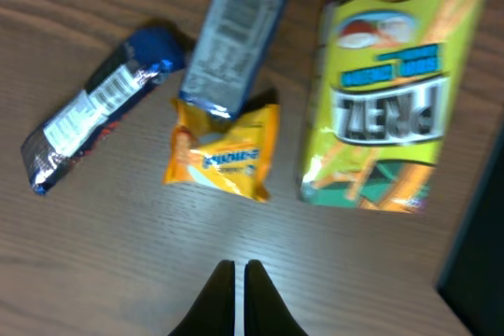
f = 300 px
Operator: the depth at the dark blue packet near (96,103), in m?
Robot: 0.184 m
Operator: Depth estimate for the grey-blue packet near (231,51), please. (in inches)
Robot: 6.9 in
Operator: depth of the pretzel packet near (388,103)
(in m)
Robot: 0.170 m
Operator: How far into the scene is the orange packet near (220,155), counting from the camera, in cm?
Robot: 18.4 cm
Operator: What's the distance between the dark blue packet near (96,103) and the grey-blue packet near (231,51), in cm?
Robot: 8.7 cm
